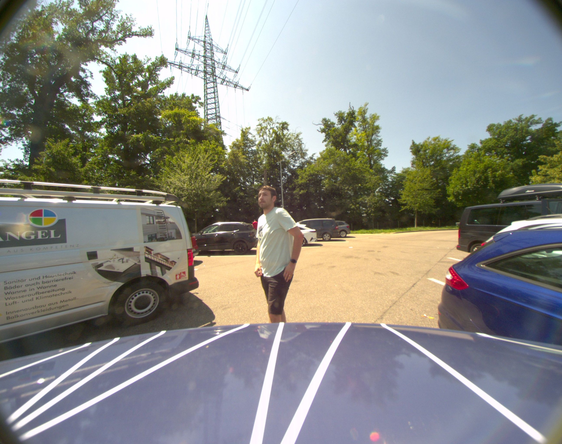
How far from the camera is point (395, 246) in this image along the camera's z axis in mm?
11688

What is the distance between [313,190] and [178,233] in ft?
80.8

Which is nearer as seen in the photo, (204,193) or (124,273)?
(124,273)

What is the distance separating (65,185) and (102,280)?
46.2 ft

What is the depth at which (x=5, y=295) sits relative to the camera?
7.08 ft

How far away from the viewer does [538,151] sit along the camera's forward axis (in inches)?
1702

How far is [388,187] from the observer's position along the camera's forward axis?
34.8m

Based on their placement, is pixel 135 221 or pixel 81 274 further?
pixel 135 221

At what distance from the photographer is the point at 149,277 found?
312 cm

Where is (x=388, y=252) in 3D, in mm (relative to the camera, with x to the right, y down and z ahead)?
(5284, 1393, 9849)

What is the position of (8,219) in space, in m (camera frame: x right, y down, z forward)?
(-3.15, -0.05, 2.27)

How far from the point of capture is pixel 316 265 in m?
7.46

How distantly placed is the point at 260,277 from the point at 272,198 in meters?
26.5

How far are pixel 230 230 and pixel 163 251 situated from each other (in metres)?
7.63

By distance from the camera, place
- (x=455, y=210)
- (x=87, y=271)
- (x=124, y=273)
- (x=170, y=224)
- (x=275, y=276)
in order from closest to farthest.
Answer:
(x=275, y=276) < (x=87, y=271) < (x=124, y=273) < (x=170, y=224) < (x=455, y=210)

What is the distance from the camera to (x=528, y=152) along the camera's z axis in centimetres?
4439

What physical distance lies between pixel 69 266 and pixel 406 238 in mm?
18572

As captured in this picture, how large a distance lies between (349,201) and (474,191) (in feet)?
49.5

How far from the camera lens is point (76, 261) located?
2.58 meters

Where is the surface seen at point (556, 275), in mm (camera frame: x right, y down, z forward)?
(1694, 318, 1220)

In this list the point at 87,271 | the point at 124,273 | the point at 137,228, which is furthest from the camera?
the point at 137,228

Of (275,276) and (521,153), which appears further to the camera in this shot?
(521,153)

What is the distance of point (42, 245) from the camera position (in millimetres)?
2393
